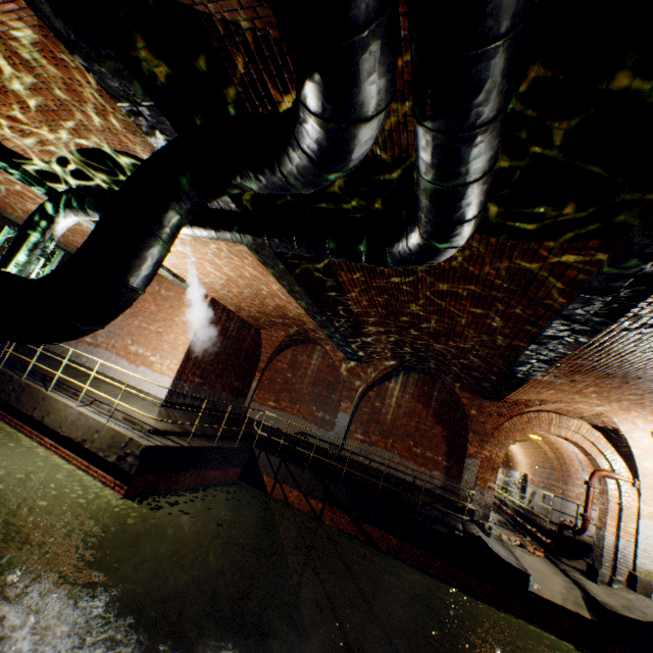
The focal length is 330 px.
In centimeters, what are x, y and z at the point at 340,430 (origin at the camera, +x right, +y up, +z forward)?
(57, -425, 1341)

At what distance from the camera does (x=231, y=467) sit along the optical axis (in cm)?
1106

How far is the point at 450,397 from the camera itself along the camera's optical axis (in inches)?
505

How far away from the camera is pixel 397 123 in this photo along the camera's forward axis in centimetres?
311

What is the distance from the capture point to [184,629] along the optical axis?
9086 millimetres

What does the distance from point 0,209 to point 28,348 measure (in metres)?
5.84

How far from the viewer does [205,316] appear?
1150 centimetres

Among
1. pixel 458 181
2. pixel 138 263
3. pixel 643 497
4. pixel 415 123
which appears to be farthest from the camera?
pixel 643 497

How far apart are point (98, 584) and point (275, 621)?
547 centimetres

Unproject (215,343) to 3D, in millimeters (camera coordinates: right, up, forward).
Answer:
(-4172, -634, 12305)

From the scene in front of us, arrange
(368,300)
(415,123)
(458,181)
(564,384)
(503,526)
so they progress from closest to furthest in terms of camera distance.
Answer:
(415,123) < (458,181) < (368,300) < (564,384) < (503,526)

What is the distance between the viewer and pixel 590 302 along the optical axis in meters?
3.93

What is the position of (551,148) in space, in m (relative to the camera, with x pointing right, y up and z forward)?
(1.85, 1.46, 2.68)

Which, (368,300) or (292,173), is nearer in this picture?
(292,173)

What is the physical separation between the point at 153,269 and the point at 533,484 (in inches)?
968

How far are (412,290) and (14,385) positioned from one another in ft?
37.5

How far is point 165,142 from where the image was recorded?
379cm

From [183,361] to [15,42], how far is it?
8717 millimetres

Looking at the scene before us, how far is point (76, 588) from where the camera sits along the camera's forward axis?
6926mm

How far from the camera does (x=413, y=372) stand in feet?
44.4

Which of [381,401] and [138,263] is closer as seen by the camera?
[138,263]

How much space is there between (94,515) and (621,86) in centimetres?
1063

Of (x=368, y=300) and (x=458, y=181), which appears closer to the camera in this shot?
(x=458, y=181)
